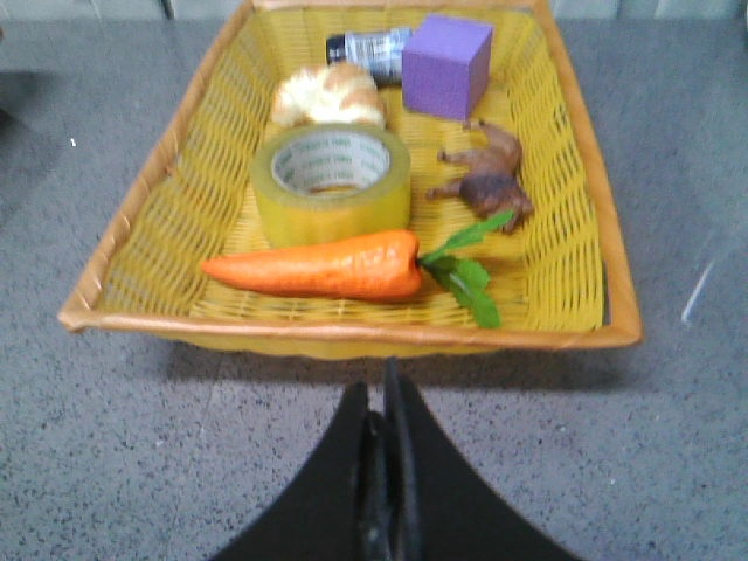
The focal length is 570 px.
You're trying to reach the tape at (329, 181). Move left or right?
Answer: left
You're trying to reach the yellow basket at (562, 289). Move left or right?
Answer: right
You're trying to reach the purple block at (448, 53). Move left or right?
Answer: right
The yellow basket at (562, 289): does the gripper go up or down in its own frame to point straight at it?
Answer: down
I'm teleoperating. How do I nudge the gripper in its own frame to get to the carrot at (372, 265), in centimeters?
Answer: 0.4cm to the left, then 4.8cm down, then 22.1cm forward
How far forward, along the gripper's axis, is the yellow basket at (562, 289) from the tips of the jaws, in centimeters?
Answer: 21.3cm
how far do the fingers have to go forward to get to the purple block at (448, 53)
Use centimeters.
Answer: 39.5cm
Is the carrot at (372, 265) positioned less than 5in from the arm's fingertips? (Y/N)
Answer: N
